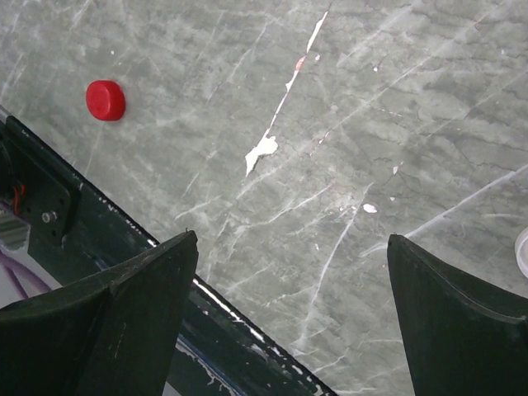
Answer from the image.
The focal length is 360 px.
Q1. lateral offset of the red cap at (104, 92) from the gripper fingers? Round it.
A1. left by 0.15 metres

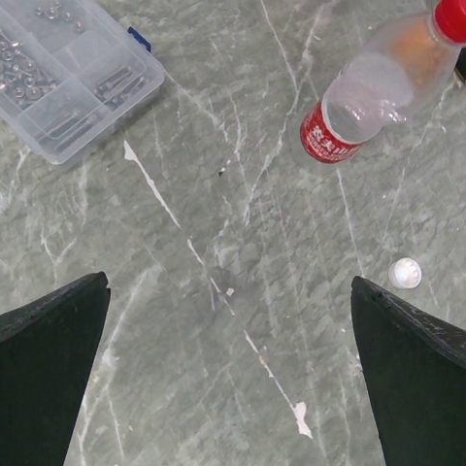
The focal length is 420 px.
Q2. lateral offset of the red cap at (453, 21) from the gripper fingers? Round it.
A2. right by 0.13 metres

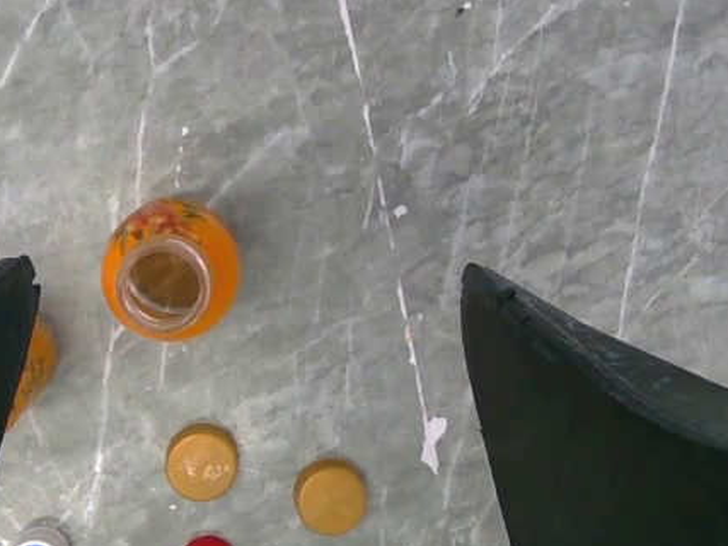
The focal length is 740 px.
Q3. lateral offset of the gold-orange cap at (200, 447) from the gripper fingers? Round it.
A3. left by 0.04 metres

